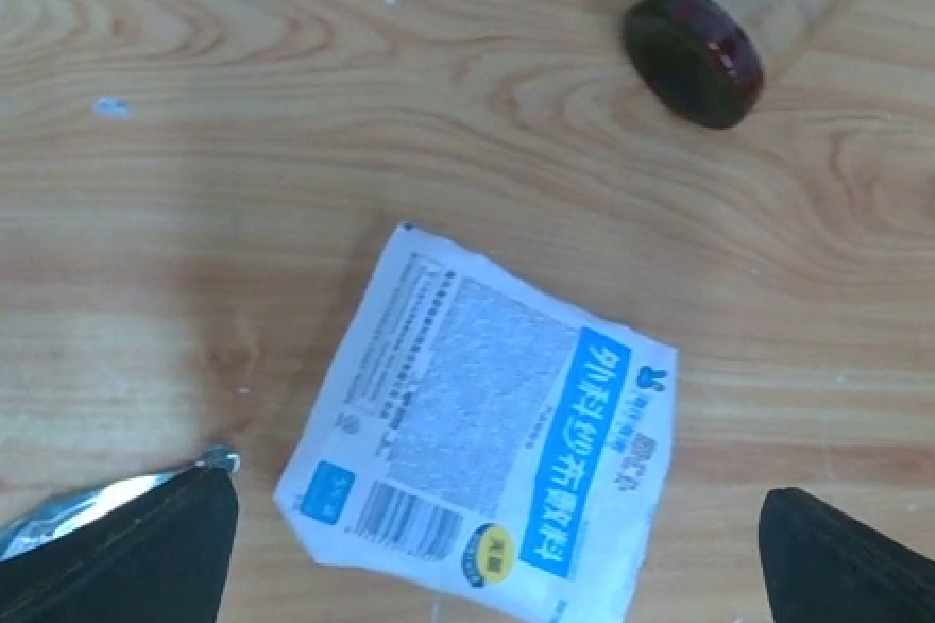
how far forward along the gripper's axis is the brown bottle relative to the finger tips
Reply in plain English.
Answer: Approximately 5.8 in.
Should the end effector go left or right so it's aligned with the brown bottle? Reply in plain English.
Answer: I'd say right.
